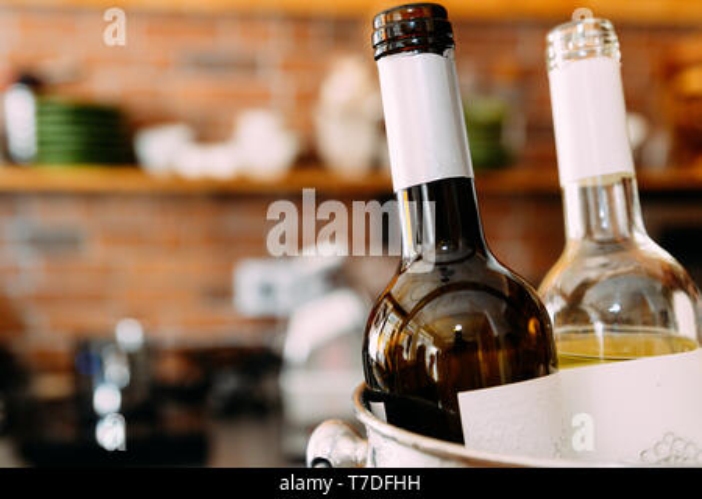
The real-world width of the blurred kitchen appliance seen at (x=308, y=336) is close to 19 cm.
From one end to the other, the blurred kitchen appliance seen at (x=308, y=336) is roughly 31 cm.
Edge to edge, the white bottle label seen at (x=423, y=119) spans 3 cm.
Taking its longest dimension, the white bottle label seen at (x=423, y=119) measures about 5 cm.
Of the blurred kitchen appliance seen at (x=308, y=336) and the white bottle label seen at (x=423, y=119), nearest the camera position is the white bottle label.
